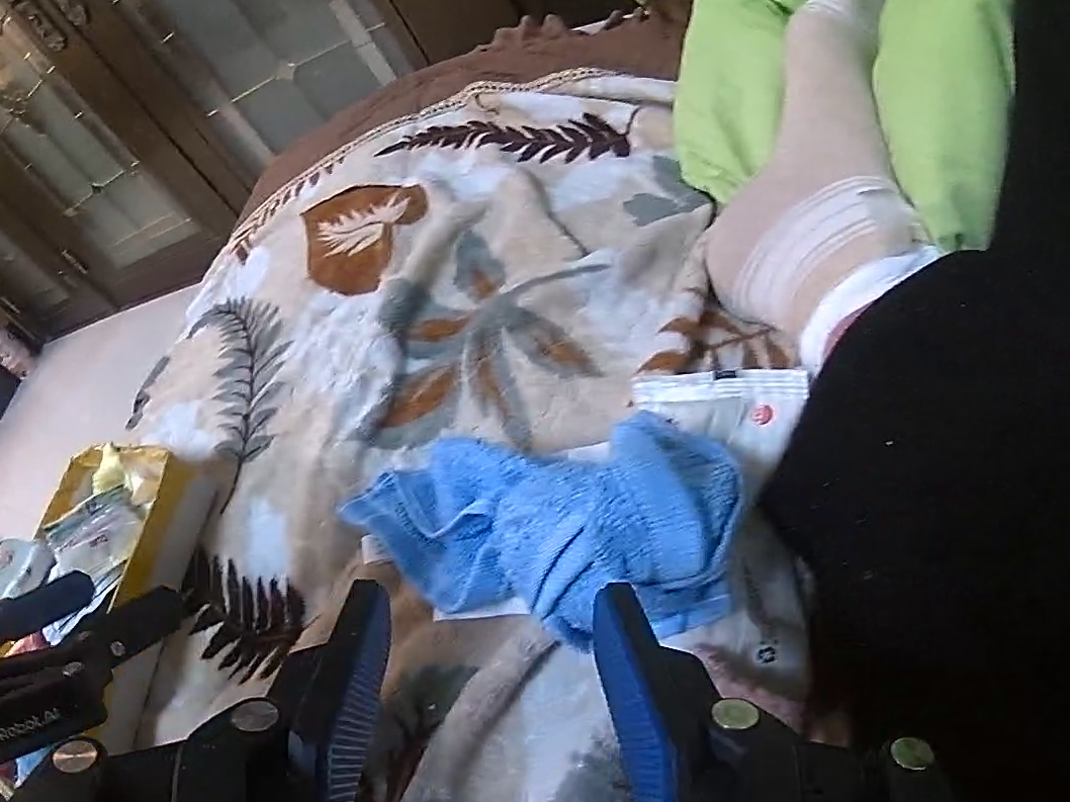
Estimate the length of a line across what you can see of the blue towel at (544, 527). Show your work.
True size ≈ 6.4 cm
Opposite edges: (535, 457), (559, 637)
Size in pixels = √((559 − 535)² + (637 − 457)²) = 182 px
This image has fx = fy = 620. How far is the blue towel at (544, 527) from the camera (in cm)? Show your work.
Depth = focal length × true size / size in pixels = 620 × 6.4 / 182 = 21.8 cm
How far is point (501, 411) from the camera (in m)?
0.31
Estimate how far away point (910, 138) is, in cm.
19.0
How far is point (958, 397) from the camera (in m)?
0.14
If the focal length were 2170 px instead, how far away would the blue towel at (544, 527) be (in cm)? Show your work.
Depth = focal length × true size / size in pixels = 2170 × 6.4 / 182 = 76.3 cm
